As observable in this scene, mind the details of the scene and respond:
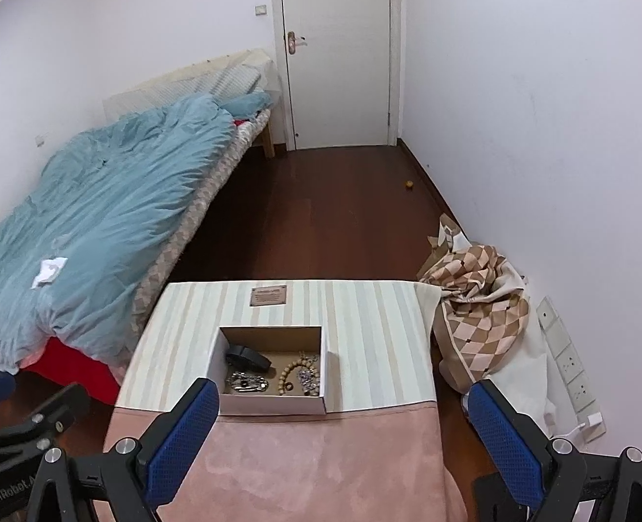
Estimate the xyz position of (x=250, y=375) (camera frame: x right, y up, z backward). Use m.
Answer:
(-0.121, -0.188, -0.472)

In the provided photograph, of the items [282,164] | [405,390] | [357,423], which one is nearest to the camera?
[357,423]

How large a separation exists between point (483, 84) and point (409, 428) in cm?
120.4

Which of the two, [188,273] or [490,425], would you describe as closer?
[490,425]

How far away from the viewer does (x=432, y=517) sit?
0.894 feet

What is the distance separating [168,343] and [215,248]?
1.028 metres

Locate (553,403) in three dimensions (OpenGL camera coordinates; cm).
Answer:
(66.4, -39.2, -59.9)

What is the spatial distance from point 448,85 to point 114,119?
255.5 cm

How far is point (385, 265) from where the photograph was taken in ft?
4.340

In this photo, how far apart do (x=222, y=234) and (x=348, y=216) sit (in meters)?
0.696

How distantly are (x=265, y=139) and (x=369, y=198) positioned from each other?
3.580 feet

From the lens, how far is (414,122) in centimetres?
193.2

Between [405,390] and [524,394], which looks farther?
[524,394]

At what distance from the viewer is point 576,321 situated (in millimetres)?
560

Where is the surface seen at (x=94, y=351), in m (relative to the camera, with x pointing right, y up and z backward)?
(-0.488, -0.171, -0.485)

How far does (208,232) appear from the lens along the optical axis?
162.4 centimetres

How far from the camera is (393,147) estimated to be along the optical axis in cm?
241.8

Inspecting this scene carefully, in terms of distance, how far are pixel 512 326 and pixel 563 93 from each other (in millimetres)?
677

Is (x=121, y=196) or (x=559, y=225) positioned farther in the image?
(x=121, y=196)

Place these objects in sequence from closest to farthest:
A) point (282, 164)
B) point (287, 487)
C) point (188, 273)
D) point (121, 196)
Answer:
point (287, 487)
point (121, 196)
point (188, 273)
point (282, 164)

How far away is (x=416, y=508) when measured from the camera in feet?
0.943

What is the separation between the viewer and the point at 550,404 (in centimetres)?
57.3

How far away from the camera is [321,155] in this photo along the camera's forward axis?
92.17 inches
